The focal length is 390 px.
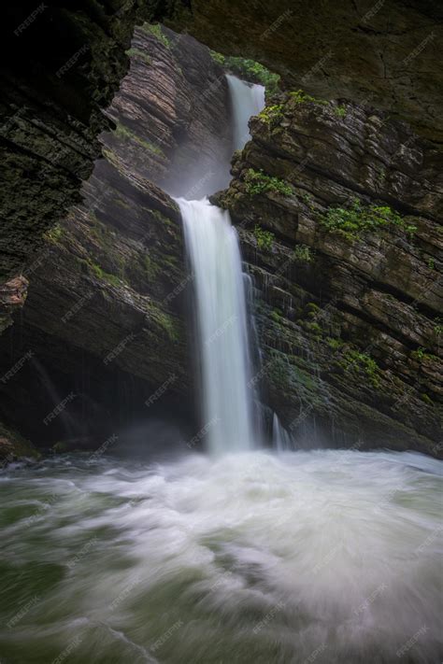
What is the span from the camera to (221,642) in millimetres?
3270

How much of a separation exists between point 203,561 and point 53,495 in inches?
142

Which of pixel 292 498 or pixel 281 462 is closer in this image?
pixel 292 498

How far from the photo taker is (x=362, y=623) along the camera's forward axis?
345 centimetres

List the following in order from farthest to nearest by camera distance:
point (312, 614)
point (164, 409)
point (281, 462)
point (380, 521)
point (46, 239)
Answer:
point (164, 409), point (281, 462), point (46, 239), point (380, 521), point (312, 614)

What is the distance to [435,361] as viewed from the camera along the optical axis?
425 inches

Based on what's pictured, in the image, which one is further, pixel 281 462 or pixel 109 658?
pixel 281 462

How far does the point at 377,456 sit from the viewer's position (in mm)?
10562

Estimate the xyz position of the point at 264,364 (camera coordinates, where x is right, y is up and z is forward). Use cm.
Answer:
(121, -93, 1100)

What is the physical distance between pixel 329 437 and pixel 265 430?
1857 millimetres

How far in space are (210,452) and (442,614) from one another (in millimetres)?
7340

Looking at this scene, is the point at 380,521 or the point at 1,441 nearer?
the point at 380,521

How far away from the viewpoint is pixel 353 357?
11.1 m

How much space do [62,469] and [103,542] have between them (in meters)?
3.98

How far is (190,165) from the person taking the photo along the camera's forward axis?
58.3 feet

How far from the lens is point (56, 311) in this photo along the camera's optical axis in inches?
357

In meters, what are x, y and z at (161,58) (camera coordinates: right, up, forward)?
(-2.55, 11.57, 16.30)

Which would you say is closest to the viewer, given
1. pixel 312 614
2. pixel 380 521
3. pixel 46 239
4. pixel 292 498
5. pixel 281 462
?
pixel 312 614

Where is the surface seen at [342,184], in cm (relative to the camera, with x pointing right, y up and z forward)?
(349, 426, 1113)

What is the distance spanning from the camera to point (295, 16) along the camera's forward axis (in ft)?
11.5

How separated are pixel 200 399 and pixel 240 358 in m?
1.63

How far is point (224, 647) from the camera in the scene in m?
3.21

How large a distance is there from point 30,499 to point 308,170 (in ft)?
34.5
